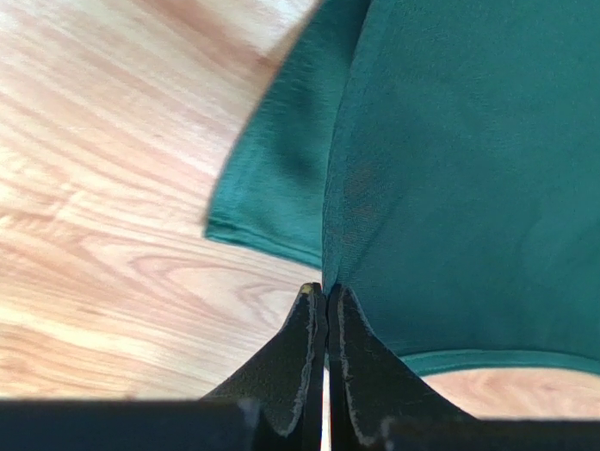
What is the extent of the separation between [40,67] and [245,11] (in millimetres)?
54

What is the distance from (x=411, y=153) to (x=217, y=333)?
0.110 meters

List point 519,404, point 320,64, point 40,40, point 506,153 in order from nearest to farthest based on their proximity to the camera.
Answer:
point 40,40 → point 320,64 → point 506,153 → point 519,404

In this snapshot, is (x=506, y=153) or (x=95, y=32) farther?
(x=506, y=153)

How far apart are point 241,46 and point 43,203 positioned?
0.077m

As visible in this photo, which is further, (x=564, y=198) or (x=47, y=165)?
(x=564, y=198)

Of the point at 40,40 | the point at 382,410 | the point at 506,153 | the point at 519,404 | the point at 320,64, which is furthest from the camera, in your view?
the point at 519,404

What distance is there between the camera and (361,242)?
0.208 metres

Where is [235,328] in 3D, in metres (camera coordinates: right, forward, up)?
(-0.027, 0.236, -0.043)

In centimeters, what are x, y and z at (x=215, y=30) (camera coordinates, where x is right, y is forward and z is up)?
(-2.2, 14.9, 5.2)

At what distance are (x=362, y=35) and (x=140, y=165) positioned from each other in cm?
7.7

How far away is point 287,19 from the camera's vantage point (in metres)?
0.151

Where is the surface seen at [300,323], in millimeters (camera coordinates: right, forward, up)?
(0, 112, -20)

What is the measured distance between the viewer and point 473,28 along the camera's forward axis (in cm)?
16.5

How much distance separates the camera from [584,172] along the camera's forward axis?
0.690 ft

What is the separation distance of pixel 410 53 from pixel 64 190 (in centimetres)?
11.2

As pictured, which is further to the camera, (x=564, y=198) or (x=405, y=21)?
(x=564, y=198)

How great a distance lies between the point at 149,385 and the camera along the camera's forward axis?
25.0 cm

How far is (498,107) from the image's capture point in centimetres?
18.5

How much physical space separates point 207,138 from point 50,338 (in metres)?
0.105

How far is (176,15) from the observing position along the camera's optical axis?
0.474 ft

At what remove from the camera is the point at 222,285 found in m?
0.216

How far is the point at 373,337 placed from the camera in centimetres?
10.5
